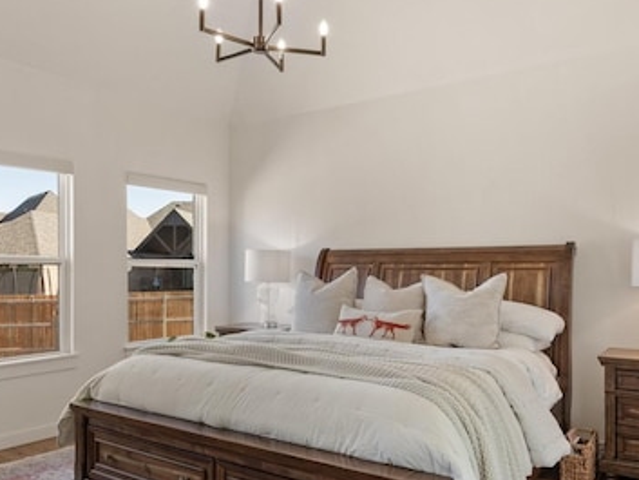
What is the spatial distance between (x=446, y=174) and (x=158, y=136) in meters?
2.36

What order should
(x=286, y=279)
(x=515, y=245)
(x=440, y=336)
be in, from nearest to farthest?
(x=440, y=336) → (x=515, y=245) → (x=286, y=279)

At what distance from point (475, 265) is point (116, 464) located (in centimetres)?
259

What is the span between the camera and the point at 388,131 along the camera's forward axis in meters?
4.71

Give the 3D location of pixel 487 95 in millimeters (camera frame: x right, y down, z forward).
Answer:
(1195, -1014, 4245)

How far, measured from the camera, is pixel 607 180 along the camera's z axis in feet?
12.3

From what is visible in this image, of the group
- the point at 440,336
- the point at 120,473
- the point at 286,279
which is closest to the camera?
the point at 120,473

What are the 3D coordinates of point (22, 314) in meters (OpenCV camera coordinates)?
(-2.08, 0.53, 4.18)

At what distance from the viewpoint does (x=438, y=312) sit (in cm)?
352

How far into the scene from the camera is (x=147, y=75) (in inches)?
187

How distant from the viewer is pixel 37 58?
411 centimetres

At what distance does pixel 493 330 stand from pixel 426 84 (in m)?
2.03

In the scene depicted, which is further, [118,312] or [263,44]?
[118,312]

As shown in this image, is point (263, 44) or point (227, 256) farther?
point (227, 256)

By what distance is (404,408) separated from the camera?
6.65 ft

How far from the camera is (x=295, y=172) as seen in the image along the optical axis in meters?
5.23

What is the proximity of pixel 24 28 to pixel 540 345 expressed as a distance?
149 inches

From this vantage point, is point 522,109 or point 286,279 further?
point 286,279

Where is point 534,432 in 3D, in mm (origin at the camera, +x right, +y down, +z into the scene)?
(923, 822, 2447)

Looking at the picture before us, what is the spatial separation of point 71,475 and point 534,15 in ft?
13.0

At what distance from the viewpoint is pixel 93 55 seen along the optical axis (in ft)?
14.2

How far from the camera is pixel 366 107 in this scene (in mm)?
4839

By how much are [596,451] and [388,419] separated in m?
2.04
